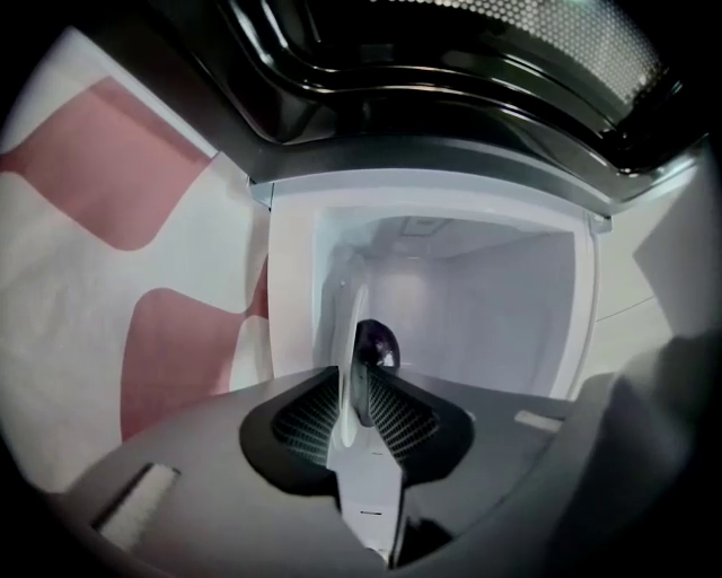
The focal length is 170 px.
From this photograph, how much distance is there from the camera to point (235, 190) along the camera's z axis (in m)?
0.08

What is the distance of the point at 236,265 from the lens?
0.09 meters

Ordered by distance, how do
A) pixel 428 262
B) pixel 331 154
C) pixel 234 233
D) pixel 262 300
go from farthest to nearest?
1. pixel 428 262
2. pixel 262 300
3. pixel 234 233
4. pixel 331 154

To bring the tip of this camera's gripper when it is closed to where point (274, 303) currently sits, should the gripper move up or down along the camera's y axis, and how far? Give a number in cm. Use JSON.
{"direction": "up", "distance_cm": 4.3}

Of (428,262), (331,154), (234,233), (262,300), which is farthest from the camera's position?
(428,262)

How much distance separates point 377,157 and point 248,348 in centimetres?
13.6

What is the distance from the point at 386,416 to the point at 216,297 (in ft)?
0.39

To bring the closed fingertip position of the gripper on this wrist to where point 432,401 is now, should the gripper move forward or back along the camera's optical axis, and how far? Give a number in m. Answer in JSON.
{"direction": "back", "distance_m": 0.052}

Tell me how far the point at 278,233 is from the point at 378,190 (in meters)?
0.06

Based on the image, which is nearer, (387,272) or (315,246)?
(315,246)

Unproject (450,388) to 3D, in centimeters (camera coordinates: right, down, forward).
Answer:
(4.3, 4.7, 6.4)

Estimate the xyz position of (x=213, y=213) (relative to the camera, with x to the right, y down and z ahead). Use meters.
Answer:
(-0.076, -0.038, 0.071)

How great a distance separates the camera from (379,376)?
93mm

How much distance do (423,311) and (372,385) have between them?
0.28 metres

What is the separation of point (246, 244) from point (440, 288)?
0.34m

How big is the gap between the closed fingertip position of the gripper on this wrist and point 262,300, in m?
0.09

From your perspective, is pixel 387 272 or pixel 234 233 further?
pixel 387 272

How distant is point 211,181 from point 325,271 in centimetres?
8.6

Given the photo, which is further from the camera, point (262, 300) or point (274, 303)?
point (262, 300)

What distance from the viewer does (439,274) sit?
0.33 m

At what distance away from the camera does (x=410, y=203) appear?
0.279 feet

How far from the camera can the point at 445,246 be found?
247 mm

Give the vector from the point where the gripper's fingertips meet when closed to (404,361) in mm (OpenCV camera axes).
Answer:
(99, 117, 243)

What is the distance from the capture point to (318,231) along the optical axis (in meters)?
0.10

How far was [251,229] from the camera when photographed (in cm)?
10.0

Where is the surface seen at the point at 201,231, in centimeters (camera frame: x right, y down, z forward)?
(-7.7, -2.7, 6.5)

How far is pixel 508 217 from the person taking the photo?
0.260 ft
